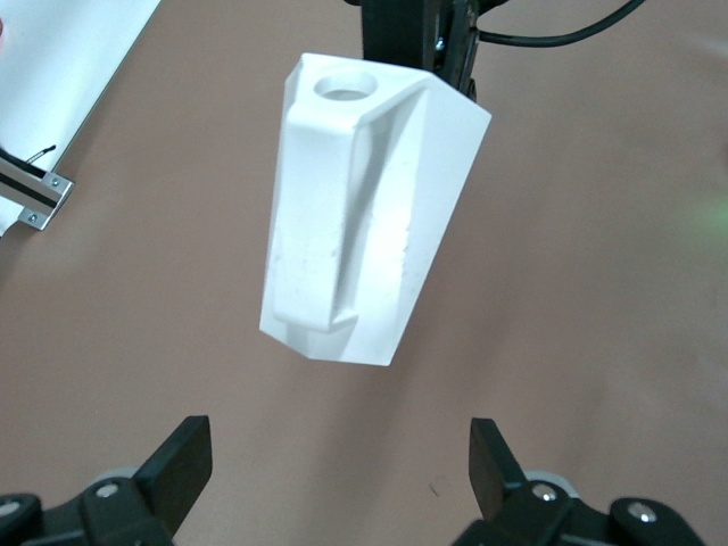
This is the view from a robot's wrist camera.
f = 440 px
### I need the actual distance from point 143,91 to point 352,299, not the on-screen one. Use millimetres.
Around 656 millimetres.

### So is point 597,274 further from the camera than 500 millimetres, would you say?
Yep.

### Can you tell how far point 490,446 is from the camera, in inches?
5.1 inches, roughly.

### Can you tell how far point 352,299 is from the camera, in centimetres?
Its depth is about 18.0 centimetres.

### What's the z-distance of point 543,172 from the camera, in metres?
0.670 metres from the camera.

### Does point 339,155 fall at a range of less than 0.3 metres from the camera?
Yep.

